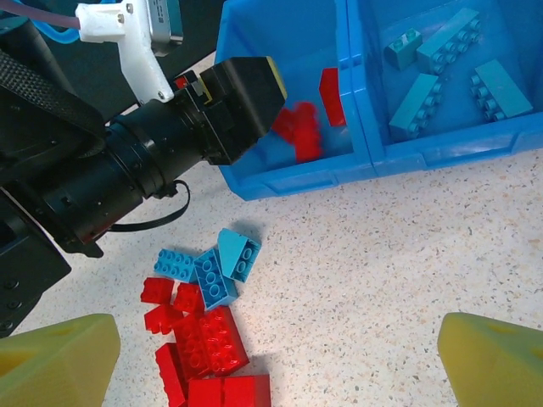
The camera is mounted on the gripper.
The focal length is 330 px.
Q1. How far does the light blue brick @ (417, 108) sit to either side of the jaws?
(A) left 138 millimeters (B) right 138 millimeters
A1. (B) right 138 millimeters

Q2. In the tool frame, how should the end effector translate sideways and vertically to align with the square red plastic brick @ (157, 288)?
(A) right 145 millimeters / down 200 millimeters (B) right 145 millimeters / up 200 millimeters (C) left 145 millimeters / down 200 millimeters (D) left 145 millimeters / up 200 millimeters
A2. (C) left 145 millimeters / down 200 millimeters

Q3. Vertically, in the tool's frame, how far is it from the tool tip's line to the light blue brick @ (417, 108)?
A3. up 16 millimeters

